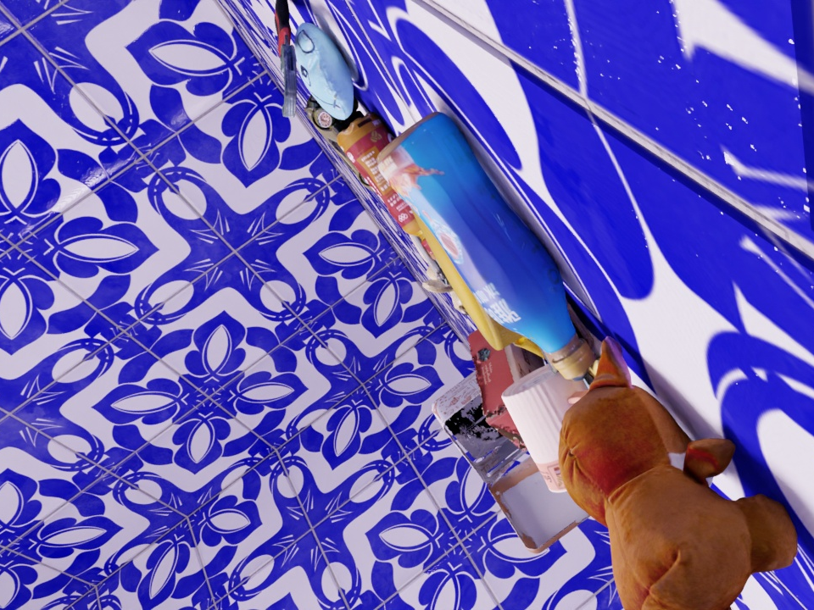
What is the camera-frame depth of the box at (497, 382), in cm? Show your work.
Edge pixels: (476, 331), (524, 447)
Real span across the line of sight ≈ 15.5 cm
Span in the image = √((524 - 476)² + (447 - 331)²) = 126 px
Focal length ≈ 780 px
Distance = focal length × real span / span in the image = 780 × 15.5 / 126 = 96.0 cm
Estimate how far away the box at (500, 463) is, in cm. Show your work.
Edge pixels: (446, 391), (561, 538)
Real span across the line of sight ≈ 26.9 cm
Span in the image = √((561 - 446)² + (538 - 391)²) = 187 px
Distance = focal length × real span / span in the image = 780 × 26.9 / 187 = 112.2 cm
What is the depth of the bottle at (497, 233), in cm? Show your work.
Edge pixels: (406, 129), (588, 379)
Real span across the line of sight ≈ 23.0 cm
Span in the image = √((588 - 406)² + (379 - 129)²) = 309 px
Distance = focal length × real span / span in the image = 780 × 23.0 / 309 = 58.1 cm
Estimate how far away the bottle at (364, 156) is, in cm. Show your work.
Edge pixels: (340, 132), (423, 239)
Real span across the line of sight ≈ 15.9 cm
Span in the image = √((423 - 340)² + (239 - 132)²) = 135 px
Distance = focal length × real span / span in the image = 780 × 15.9 / 135 = 91.9 cm
